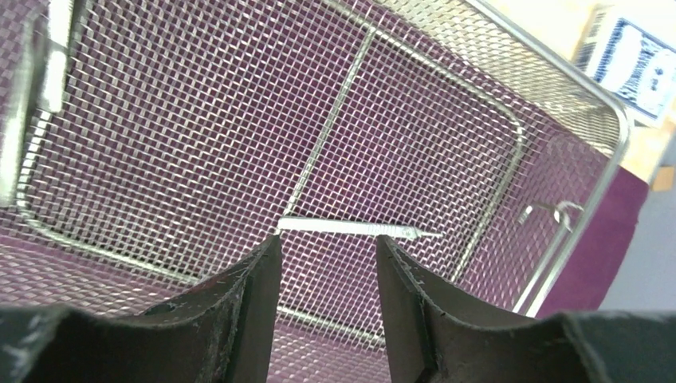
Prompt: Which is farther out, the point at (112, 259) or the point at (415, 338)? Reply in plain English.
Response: Between the point at (415, 338) and the point at (112, 259), the one that lies farther from the camera is the point at (112, 259).

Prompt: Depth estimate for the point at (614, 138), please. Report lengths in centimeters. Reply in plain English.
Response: The scene depth at the point at (614, 138) is 21.8 centimetres.

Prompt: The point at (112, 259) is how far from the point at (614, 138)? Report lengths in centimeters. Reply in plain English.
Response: Taking depth into account, the point at (614, 138) and the point at (112, 259) are 33.6 centimetres apart.

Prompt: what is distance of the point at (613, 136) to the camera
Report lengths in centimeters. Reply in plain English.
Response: Looking through the camera, the point at (613, 136) is about 21.7 centimetres away.

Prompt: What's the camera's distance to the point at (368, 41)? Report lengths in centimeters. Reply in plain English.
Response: The point at (368, 41) appears at a camera distance of 23.4 centimetres.

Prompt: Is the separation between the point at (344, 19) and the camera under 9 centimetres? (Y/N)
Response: N.

